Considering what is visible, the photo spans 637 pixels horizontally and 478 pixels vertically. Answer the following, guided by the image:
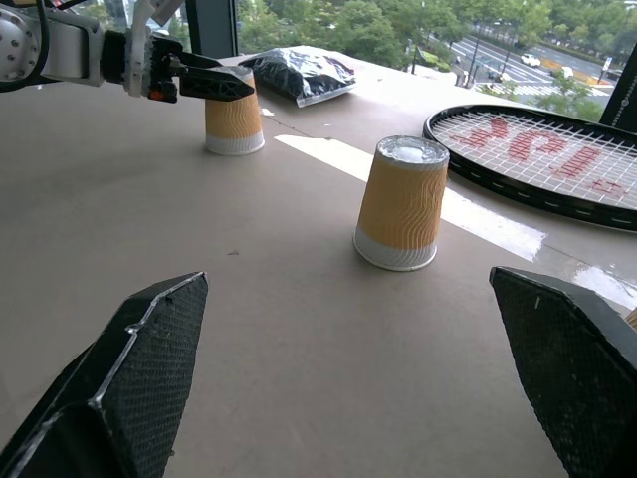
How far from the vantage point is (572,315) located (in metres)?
0.071

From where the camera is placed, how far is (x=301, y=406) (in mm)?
207

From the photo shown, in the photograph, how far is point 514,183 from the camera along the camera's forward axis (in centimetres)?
39.7

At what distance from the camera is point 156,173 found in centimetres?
41.6

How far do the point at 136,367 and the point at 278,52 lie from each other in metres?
0.660

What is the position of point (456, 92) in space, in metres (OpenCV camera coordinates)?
(0.251, -0.258, 0.686)

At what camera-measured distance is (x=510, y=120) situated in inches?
21.60

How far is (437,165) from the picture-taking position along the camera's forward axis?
0.284 meters

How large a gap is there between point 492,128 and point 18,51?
523 mm

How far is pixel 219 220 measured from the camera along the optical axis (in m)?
0.350

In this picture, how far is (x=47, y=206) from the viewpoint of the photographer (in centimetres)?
36.0

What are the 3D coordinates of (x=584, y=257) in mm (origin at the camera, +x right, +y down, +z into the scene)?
(223, 15, 320)

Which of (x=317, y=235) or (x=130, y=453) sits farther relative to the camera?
(x=317, y=235)

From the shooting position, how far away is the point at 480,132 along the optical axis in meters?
0.513

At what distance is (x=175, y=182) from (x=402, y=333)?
27.7 cm

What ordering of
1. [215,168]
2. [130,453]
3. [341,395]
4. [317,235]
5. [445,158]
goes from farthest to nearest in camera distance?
[215,168]
[317,235]
[445,158]
[341,395]
[130,453]

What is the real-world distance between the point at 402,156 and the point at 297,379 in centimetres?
17.0

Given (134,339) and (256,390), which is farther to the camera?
(256,390)

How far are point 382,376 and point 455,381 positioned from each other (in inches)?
1.61

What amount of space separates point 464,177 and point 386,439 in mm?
322

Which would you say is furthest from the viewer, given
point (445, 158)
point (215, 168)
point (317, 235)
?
point (215, 168)

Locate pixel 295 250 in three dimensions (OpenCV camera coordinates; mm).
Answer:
(-15, 9, 317)
